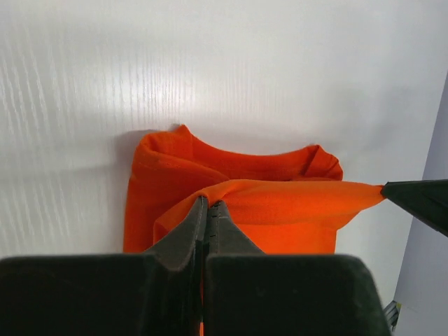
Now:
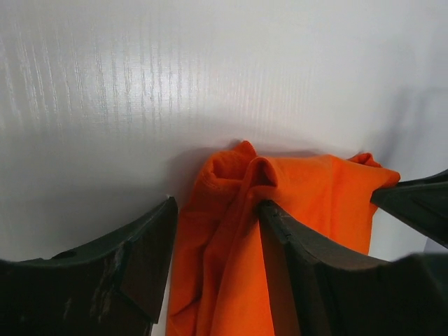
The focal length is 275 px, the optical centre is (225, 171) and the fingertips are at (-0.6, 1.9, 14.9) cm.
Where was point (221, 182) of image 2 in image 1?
[159, 155]
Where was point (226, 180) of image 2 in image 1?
[164, 154]
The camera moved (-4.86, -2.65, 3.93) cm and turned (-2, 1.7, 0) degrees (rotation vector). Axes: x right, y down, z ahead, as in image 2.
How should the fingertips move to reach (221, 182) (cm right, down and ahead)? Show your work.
Match in image 1: (159, 155)
Lens distortion: small
With the camera's turn undone = (159, 155) rotated by (2, -1.7, 0) degrees = (150, 145)
Parallax in x = 150 - 221 = -71 px
Pixels from centre = 150 - 225 = -75 px
Depth = (focal length * move right - pixels from centre * move ahead) / parallax = (275 * (-4.86) - (-75) * 3.93) / (-71) = (-1336.5 - (-294.75)) / (-71) = -1041.75 / (-71) = 14.7 cm
Right of the camera = (x - centre x) * depth / focal length = (221 - 225) * 14.7 / 275 = -0.2 cm
Down from the camera = (y - centre y) * depth / focal length = (182 - 171) * 14.7 / 275 = 0.6 cm
From the fingertips = (right, down, depth) - fingertips = (-0.2, 0.6, 14.7) - (-0.6, 1.9, 14.9) = (0.4, -1.3, -0.2) cm
Between the fingers? maybe
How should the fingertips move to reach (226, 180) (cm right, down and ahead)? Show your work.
Match in image 1: (164, 154)
Lens distortion: small
With the camera's turn undone = (164, 154) rotated by (2, -1.7, 0) degrees = (155, 144)
Parallax in x = 155 - 226 = -71 px
Pixels from centre = 155 - 225 = -70 px
Depth = (focal length * move right - pixels from centre * move ahead) / parallax = (275 * (-4.86) - (-70) * 3.93) / (-71) = (-1336.5 - (-275.1)) / (-71) = -1061.4 / (-71) = 14.9 cm
Right of the camera = (x - centre x) * depth / focal length = (226 - 225) * 14.9 / 275 = 0.1 cm
Down from the camera = (y - centre y) * depth / focal length = (180 - 171) * 14.9 / 275 = 0.5 cm
From the fingertips = (right, down, depth) - fingertips = (0.1, 0.5, 14.9) - (-0.6, 1.9, 14.9) = (0.7, -1.4, 0.0) cm
Between the fingers? maybe
